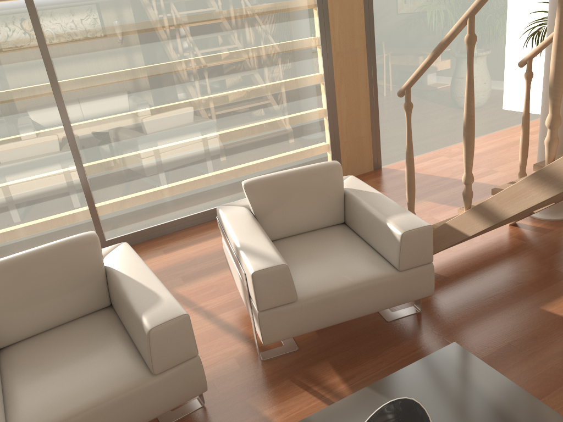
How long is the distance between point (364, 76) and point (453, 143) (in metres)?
1.41

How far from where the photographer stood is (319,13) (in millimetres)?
4037

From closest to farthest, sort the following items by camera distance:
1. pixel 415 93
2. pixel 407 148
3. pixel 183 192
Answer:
pixel 407 148, pixel 183 192, pixel 415 93

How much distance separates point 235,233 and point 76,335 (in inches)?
33.7

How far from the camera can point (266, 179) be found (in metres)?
2.69

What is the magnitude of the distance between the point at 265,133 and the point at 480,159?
212 centimetres

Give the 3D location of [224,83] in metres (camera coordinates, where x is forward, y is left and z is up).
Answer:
(3.85, 0.45, 1.01)

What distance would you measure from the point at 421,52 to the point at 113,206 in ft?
10.3

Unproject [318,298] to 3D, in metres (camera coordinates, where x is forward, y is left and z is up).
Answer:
(2.21, -0.17, -0.40)

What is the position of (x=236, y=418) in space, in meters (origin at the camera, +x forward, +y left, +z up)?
(2.09, 0.19, -0.89)

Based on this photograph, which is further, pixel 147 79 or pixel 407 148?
pixel 147 79

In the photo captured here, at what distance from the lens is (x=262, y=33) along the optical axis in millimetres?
3873

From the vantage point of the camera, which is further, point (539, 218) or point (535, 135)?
point (535, 135)

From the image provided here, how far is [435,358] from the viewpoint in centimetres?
184

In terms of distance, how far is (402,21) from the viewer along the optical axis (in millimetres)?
4448

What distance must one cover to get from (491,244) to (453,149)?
2.10 metres

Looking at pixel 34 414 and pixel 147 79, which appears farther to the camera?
pixel 147 79

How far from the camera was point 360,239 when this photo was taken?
8.62 feet

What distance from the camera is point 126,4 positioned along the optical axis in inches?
133

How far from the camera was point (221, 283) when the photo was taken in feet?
10.3

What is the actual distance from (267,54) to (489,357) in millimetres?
2795

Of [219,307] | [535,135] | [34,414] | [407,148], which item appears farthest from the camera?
[535,135]

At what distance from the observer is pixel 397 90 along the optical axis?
4651mm
